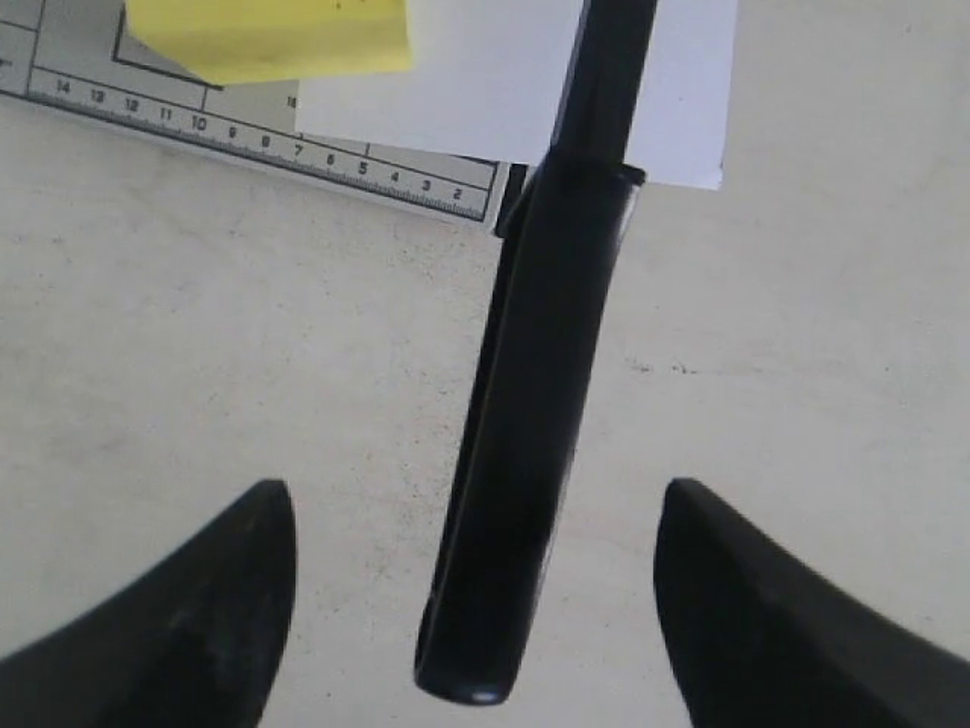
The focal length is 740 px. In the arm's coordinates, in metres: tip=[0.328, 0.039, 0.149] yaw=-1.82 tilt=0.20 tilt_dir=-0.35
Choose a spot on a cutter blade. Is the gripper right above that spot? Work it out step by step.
Cutter blade: at (523, 457)
Where the gripper would land: (479, 529)
Gap right in the picture ≈ 0.005 m
Gap up in the picture ≈ 0.019 m
Picture right, in the arm's axes = (cos(yaw), sin(yaw)) = (cos(-1.82), sin(-1.82)) = (-0.247, -0.969)
Picture up, in the arm's axes = (-sin(yaw), cos(yaw)) = (0.969, -0.247)
Move = gap right · picture right + gap up · picture up = 0.005 · (-0.247, -0.969) + 0.019 · (0.969, -0.247) = (0.017, -0.010) m
New position = tip + move = (0.328, 0.039) + (0.017, -0.010) = (0.345, 0.029) m
Distance to move = √(0.017² + (-0.010)²) = 0.01972 m
Lined up (within 0.02 m)? 0.01972 < 0.02, so yes
